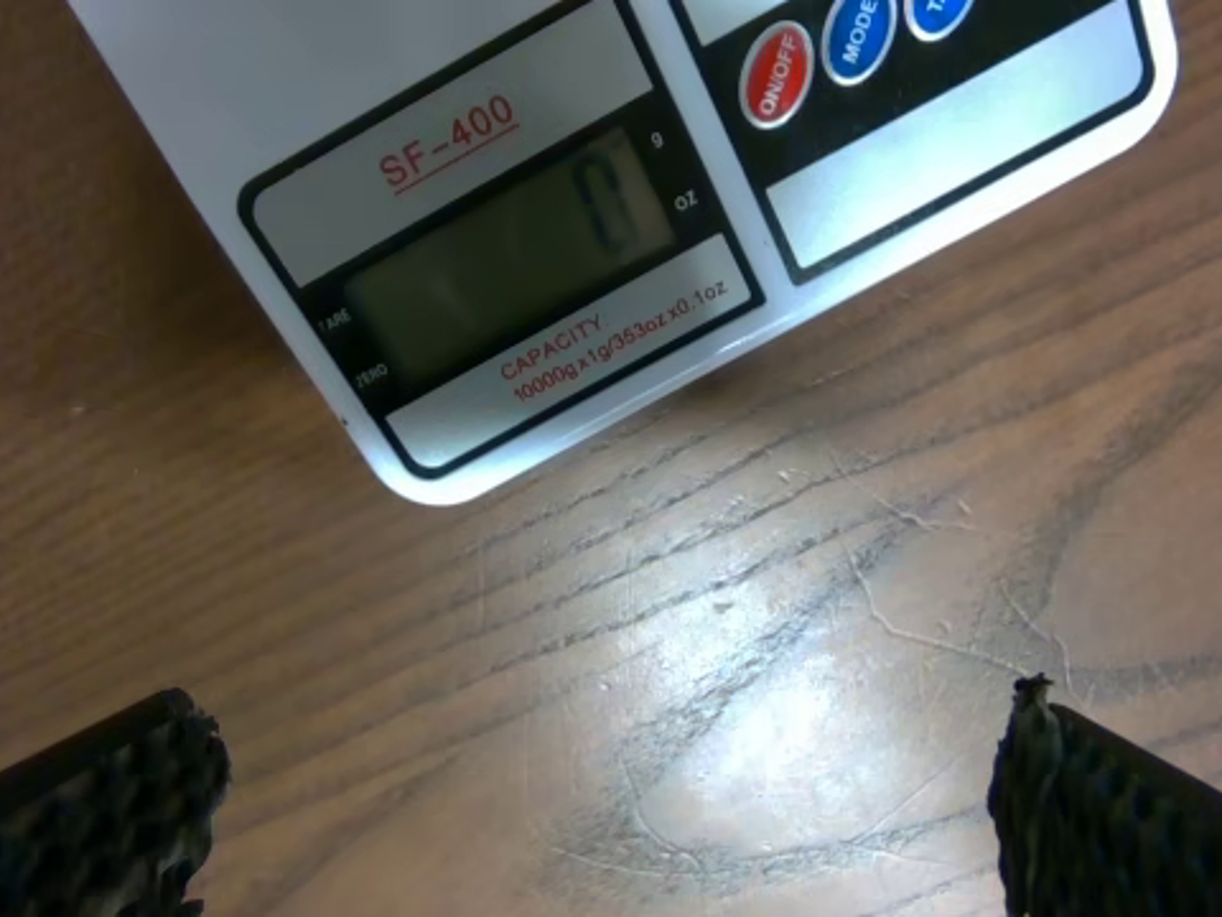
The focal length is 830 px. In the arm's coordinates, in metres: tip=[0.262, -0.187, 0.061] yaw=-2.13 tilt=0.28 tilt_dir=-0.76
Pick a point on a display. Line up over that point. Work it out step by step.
Display: at (497, 268)
Spot straight below the gripper: (588, 559)
Gap right in the image ~ -0.016 m
Gap up in the image ~ 0.056 m
Image right, in the arm's axes = (cos(yaw), sin(yaw)) = (cos(-2.13), sin(-2.13)) = (-0.531, -0.848)
Image up, in the arm's axes = (-sin(yaw), cos(yaw)) = (0.848, -0.531)
Move = gap right * image right + gap up * image up = -0.016 * (-0.531, -0.848) + 0.056 * (0.848, -0.531) = (0.056, -0.016) m
New position = tip + move = (0.262, -0.187) + (0.056, -0.016) = (0.318, -0.203) m
Length of the move = sqrt(0.056**2 + (-0.016)**2) = 0.058 m
Lined up already (within 0.02 m)? 0.058 >= 0.02, so no
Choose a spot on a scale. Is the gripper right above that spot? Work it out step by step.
Scale: at (538, 194)
Spot straight below the gripper: (588, 559)
Gap right in the image ~ -0.009 m
Gap up in the image ~ 0.067 m
Image right, in the arm's axes = (cos(yaw), sin(yaw)) = (cos(-2.13), sin(-2.13)) = (-0.531, -0.848)
Image up, in the arm's axes = (-sin(yaw), cos(yaw)) = (0.848, -0.531)
Move = gap right * image right + gap up * image up = -0.009 * (-0.531, -0.848) + 0.067 * (0.848, -0.531) = (0.062, -0.028) m
New position = tip + move = (0.262, -0.187) + (0.062, -0.028) = (0.324, -0.215) m
Length of the move = sqrt(0.062**2 + (-0.028)**2) = 0.068 m
Lined up (within 0.02 m)? 0.068 >= 0.02, so no
